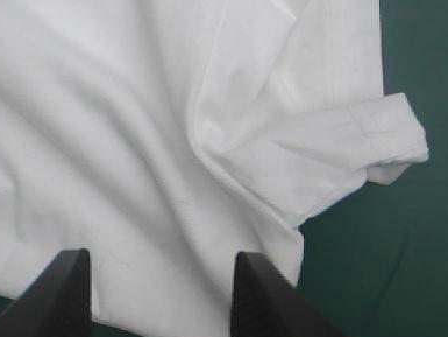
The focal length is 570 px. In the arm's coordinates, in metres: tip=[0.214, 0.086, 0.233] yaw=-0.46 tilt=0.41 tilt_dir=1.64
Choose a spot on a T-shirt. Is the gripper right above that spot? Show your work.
T-shirt: pixel (16, 86)
Spot straight below the gripper: (216, 217)
Gap right in the picture ≈ -0.101 m
Gap up in the picture ≈ 0.056 m
Picture right, in the arm's axes = (cos(yaw), sin(yaw)) = (cos(-0.46), sin(-0.46)) = (0.896, -0.444)
Picture up, in the arm's axes = (-sin(yaw), cos(yaw)) = (0.444, 0.896)
Move = gap right × picture right + gap up × picture up = -0.101 × (0.896, -0.444) + 0.056 × (0.444, 0.896) = (-0.066, 0.095) m
Goal = tip + move = (0.214, 0.086) + (-0.066, 0.095) = (0.148, 0.181) m
Length of the move = √((-0.066)² + 0.095²) = 0.116 m
Lined up (within 0.02 m)? 0.116 ≥ 0.02, so no
